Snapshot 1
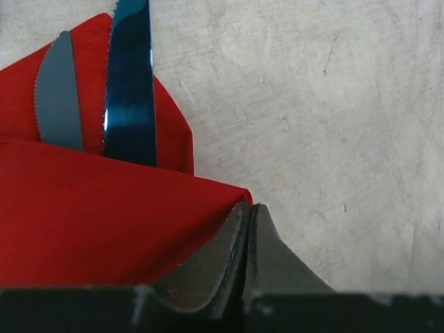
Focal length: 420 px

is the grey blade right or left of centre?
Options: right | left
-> left
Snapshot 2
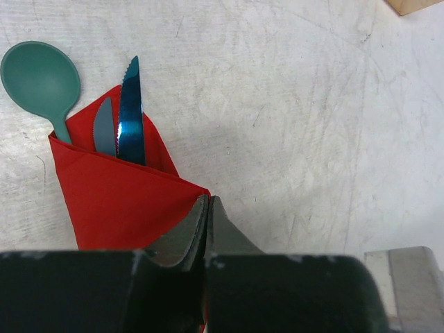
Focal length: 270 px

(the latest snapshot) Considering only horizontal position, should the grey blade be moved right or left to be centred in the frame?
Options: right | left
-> right
